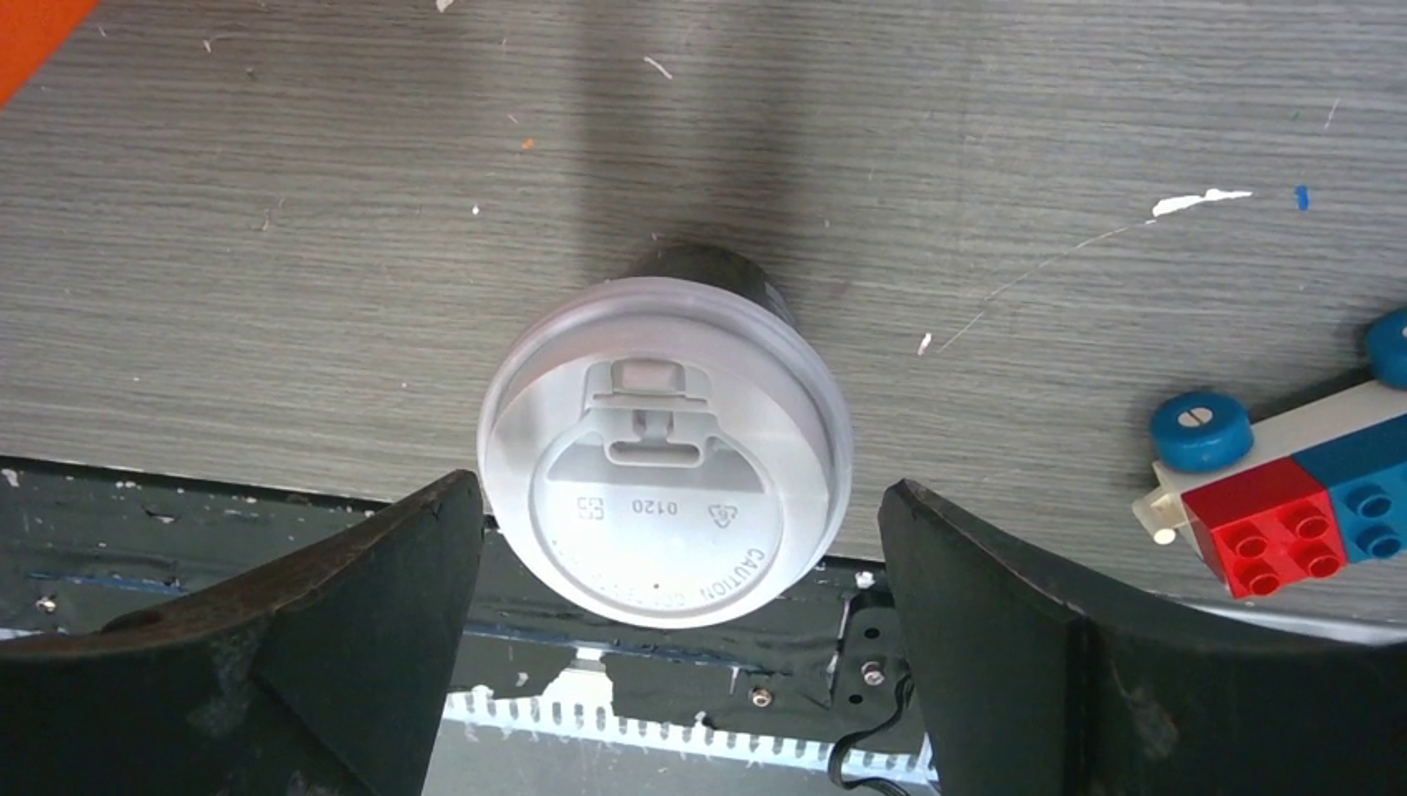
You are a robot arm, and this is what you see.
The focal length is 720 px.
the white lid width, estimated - 3.3 inches
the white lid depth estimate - 6.1 inches
